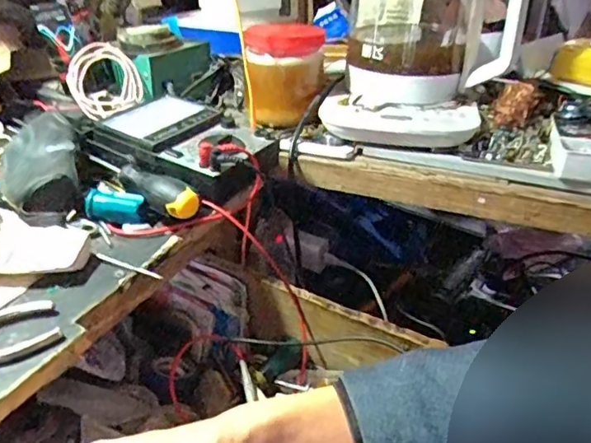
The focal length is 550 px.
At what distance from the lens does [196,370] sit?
1.759ft

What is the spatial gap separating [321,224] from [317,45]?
347mm

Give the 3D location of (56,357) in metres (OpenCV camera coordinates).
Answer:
(-0.157, 0.090, 0.353)

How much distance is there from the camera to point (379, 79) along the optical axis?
620 millimetres

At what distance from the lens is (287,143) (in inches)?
23.97

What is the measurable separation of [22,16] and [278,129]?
35.7 centimetres

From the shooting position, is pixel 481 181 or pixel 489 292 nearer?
pixel 481 181

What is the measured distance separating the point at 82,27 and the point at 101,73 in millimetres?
65

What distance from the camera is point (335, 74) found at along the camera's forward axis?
0.737 metres

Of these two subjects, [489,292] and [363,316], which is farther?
[489,292]

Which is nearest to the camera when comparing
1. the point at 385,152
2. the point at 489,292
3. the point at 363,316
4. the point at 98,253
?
the point at 98,253

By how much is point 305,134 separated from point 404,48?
26.7 cm

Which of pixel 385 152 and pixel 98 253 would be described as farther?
pixel 385 152

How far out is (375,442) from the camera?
33.1 centimetres

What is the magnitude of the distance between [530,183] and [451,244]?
411mm

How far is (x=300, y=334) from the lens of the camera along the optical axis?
0.549m

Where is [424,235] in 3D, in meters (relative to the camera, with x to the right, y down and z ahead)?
(0.212, 0.024, 0.923)

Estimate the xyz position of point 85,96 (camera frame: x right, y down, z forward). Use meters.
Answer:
(-0.251, -0.149, 0.643)

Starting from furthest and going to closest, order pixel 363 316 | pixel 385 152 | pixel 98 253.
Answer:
pixel 385 152 > pixel 363 316 > pixel 98 253

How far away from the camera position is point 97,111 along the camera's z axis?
2.152ft

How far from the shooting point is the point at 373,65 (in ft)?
2.075

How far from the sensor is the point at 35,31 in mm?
679

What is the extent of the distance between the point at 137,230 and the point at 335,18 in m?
0.494
